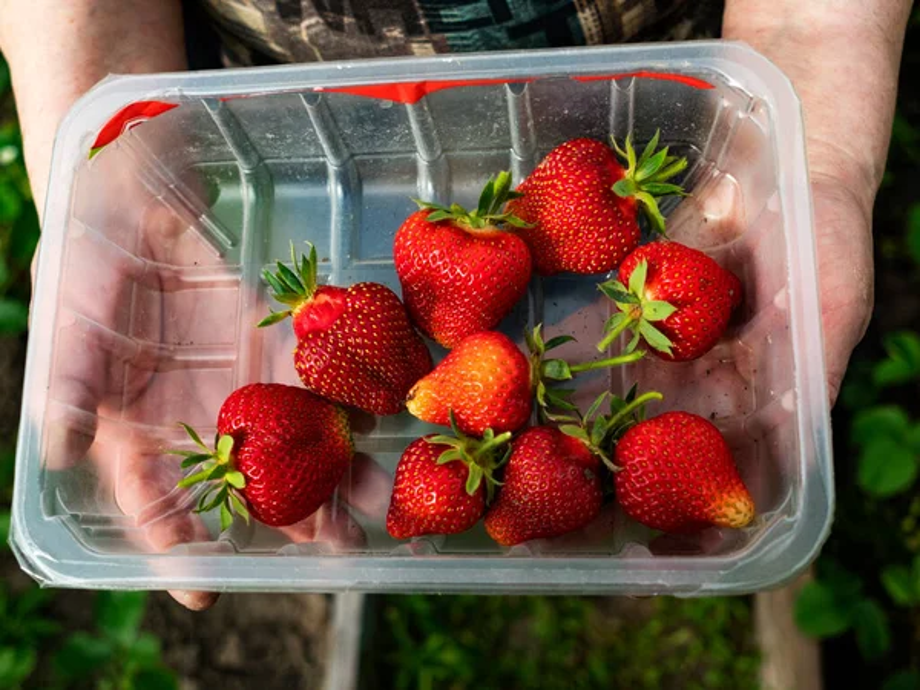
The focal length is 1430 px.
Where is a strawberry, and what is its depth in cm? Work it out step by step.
Position in the image: (496, 382)
Endpoints: (407, 404), (640, 351)
Apparent size = √((640 − 407)² + (404 − 351)²) = 239 px
Real size ≈ 6.7 cm
Depth = focal length × real size / apparent size = 1430 × 6.7 / 239 = 40.1 cm
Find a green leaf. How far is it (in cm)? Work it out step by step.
Position in the image: (887, 468)
Endpoints: (857, 473), (916, 462)
Apparent size = √((916 − 857)² + (473 − 462)²) = 60 px
Real size ≈ 2.2 cm
Depth = focal length × real size / apparent size = 1430 × 2.2 / 60 = 52.4 cm
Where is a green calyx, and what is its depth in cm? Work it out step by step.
Position in the image: (560, 373)
Endpoints: (531, 381), (644, 353)
Apparent size = √((644 − 531)² + (381 − 353)²) = 116 px
Real size ≈ 3.3 cm
Depth = focal length × real size / apparent size = 1430 × 3.3 / 116 = 40.7 cm
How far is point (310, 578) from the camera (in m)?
0.384
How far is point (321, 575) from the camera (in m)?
0.384
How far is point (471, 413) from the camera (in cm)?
40.0
